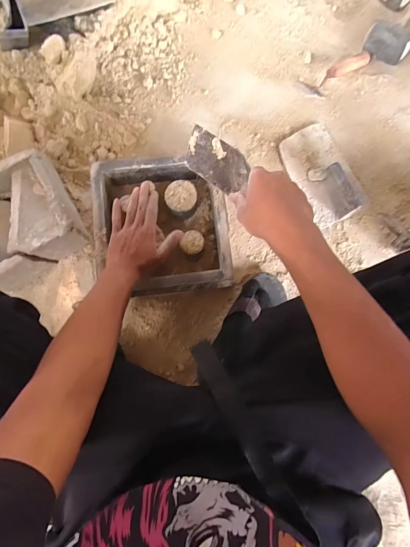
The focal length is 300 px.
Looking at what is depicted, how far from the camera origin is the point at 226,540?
0.229m

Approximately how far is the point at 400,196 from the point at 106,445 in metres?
0.750

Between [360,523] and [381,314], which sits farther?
[360,523]

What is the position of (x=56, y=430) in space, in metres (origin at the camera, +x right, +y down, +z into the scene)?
(-0.118, 0.125, 0.242)

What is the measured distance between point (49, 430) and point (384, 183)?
30.17 inches

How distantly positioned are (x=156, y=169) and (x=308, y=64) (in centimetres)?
48.7

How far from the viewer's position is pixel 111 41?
0.703m

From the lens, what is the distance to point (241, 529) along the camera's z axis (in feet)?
0.767

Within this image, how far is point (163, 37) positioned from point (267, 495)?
0.904 meters

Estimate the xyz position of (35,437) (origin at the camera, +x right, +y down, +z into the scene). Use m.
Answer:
(-0.127, 0.123, 0.228)

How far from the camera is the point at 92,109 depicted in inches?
25.88

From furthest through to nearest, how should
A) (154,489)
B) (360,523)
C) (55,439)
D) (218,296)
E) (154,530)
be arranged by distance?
(218,296) > (360,523) > (154,489) > (154,530) > (55,439)

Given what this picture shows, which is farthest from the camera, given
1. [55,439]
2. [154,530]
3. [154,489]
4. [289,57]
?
[289,57]

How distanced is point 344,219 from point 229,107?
368mm

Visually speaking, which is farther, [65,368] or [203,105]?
[203,105]

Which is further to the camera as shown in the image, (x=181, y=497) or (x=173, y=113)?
(x=173, y=113)

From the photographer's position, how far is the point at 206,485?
10.93 inches

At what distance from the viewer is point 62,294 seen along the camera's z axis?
64.8cm

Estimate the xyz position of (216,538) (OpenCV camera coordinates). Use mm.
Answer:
(9, 204, 234)

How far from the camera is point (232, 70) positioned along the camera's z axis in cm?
72.0

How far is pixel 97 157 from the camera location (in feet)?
2.253

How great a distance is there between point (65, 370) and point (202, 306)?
1.288 ft

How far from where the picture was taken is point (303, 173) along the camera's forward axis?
68.2 centimetres
